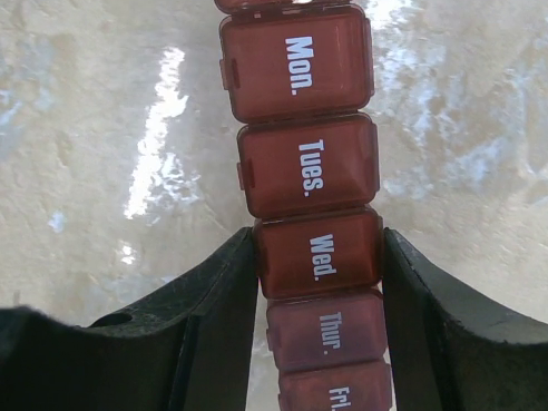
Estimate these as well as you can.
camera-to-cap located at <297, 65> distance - 4.6 inches
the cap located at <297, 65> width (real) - 1.1 inches
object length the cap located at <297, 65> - 1.6 inches
